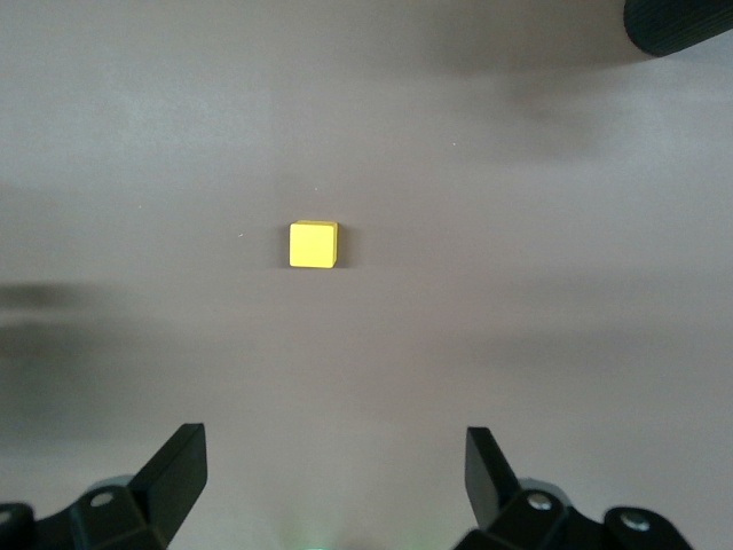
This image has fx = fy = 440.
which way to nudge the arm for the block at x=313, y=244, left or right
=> left
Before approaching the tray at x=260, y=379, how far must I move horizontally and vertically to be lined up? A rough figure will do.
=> No tray in view, so I can't say.
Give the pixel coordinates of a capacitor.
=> No capacitor in view, so I can't say.
